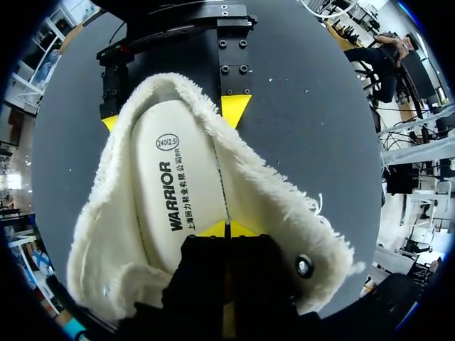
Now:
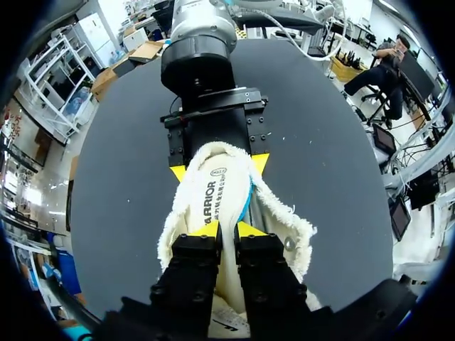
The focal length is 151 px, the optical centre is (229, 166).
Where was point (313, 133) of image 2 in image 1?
[310, 82]
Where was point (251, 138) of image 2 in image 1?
[223, 69]
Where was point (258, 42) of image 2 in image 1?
out of view
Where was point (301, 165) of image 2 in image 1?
[293, 119]
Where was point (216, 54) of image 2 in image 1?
out of view
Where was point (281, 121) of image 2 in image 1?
[269, 60]
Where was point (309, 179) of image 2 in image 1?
[302, 139]
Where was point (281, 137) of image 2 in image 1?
[269, 78]
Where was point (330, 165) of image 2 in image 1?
[329, 126]
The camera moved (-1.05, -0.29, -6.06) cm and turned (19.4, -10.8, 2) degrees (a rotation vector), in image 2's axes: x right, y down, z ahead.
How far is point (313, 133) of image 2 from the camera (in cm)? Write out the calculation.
In image 1: (310, 82)
Lens distortion: too large to triangulate
Estimated depth: about 20.9 cm
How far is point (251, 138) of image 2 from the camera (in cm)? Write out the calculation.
In image 1: (223, 69)
Lens distortion: too large to triangulate
Estimated depth: about 16.1 cm
